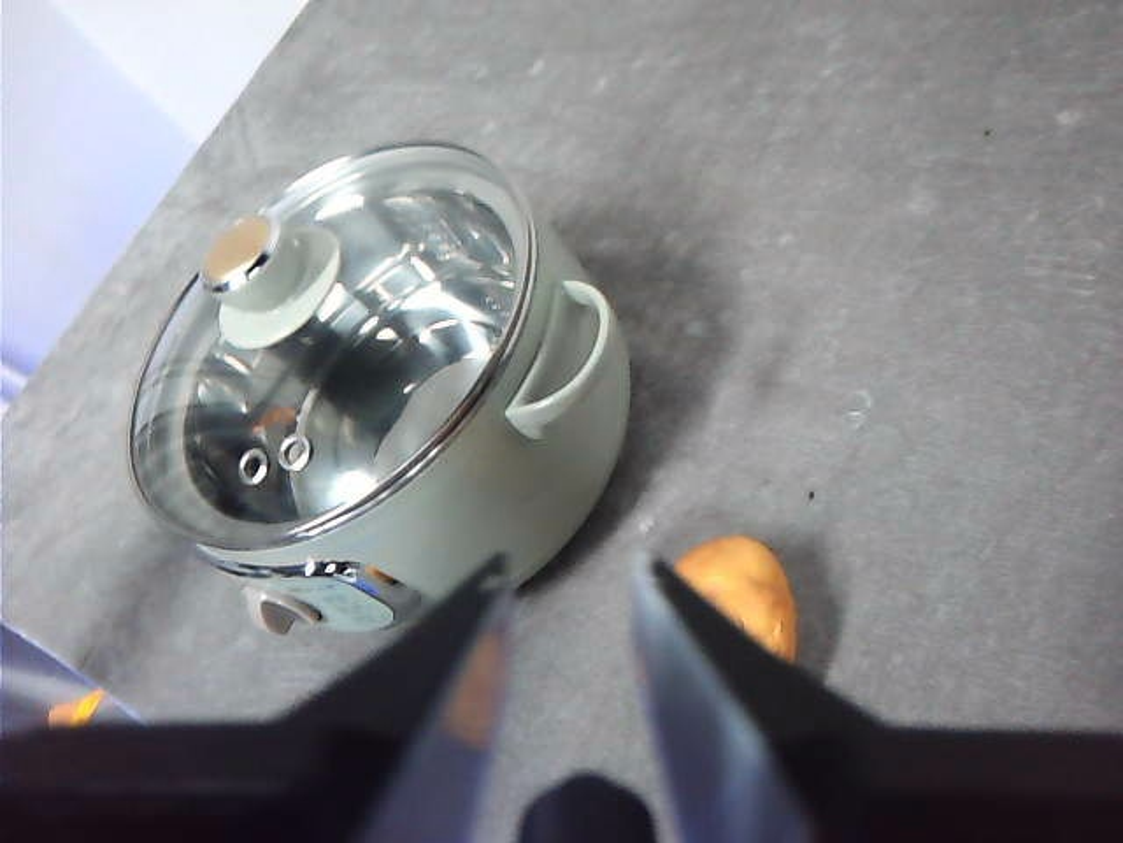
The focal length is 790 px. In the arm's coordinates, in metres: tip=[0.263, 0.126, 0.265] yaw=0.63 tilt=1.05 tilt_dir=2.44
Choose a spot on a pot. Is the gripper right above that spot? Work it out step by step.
Pot: at (379, 404)
Spot straight below the gripper: (804, 828)
Error right in the picture ≈ -0.223 m
Error up in the picture ≈ 0.252 m
Picture right, in the arm's axes = (cos(yaw), sin(yaw)) = (cos(0.63), sin(0.63)) = (0.808, 0.589)
Picture up, in the arm's axes = (-sin(yaw), cos(yaw)) = (-0.589, 0.808)
Move = error right × picture right + error up × picture up = -0.223 × (0.808, 0.589) + 0.252 × (-0.589, 0.808) = (-0.329, 0.072) m
New position = tip + move = (0.263, 0.126) + (-0.329, 0.072) = (-0.066, 0.198) m
Distance to move = √((-0.329)² + 0.072²) = 0.337 m
Lined up (within 0.02 m)? 0.337 ≥ 0.02, so no
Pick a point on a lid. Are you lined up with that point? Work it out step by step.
Lid: at (341, 329)
Spot straight below the gripper: (804, 828)
Error right in the picture ≈ -0.225 m
Error up in the picture ≈ 0.278 m
Picture right, in the arm's axes = (cos(yaw), sin(yaw)) = (cos(0.63), sin(0.63)) = (0.808, 0.589)
Picture up, in the arm's axes = (-sin(yaw), cos(yaw)) = (-0.589, 0.808)
Move = error right × picture right + error up × picture up = -0.225 × (0.808, 0.589) + 0.278 × (-0.589, 0.808) = (-0.346, 0.092) m
New position = tip + move = (0.263, 0.126) + (-0.346, 0.092) = (-0.083, 0.218) m
Distance to move = √((-0.346)² + 0.092²) = 0.358 m
Lined up (within 0.02 m)? 0.358 ≥ 0.02, so no
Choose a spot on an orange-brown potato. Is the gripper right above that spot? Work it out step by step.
Orange-brown potato: at (734, 571)
Spot straight below the gripper: (804, 828)
Error right in the picture ≈ -0.005 m
Error up in the picture ≈ 0.088 m
Picture right, in the arm's axes = (cos(yaw), sin(yaw)) = (cos(0.63), sin(0.63)) = (0.808, 0.589)
Picture up, in the arm's axes = (-sin(yaw), cos(yaw)) = (-0.589, 0.808)
Move = error right × picture right + error up × picture up = -0.005 × (0.808, 0.589) + 0.088 × (-0.589, 0.808) = (-0.056, 0.068) m
New position = tip + move = (0.263, 0.126) + (-0.056, 0.068) = (0.207, 0.194) m
Distance to move = √((-0.056)² + 0.068²) = 0.088 m
Lined up (within 0.02 m)? 0.088 ≥ 0.02, so no
